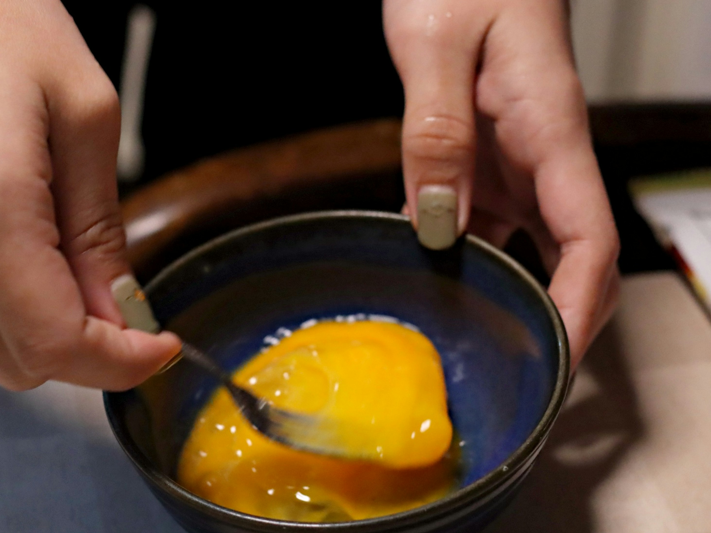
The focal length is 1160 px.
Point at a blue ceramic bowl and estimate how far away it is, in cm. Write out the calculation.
Position in the image: (337, 282)
Edge pixels: (105, 399), (565, 365)
Apparent size = √((565 - 105)² + (399 - 365)²) = 461 px
Actual size ≈ 13.0 cm
Distance from the camera = focal length × actual size / apparent size = 1160 × 13.0 / 461 = 32.7 cm
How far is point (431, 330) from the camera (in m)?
0.351
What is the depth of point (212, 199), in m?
0.420
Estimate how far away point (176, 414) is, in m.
0.324
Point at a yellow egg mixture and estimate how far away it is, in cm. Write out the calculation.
Position in the image: (346, 393)
Edge pixels: (178, 471), (444, 396)
Apparent size = √((444 - 178)² + (471 - 396)²) = 276 px
Actual size ≈ 7.5 cm
Distance from the camera = focal length × actual size / apparent size = 1160 × 7.5 / 276 = 31.5 cm
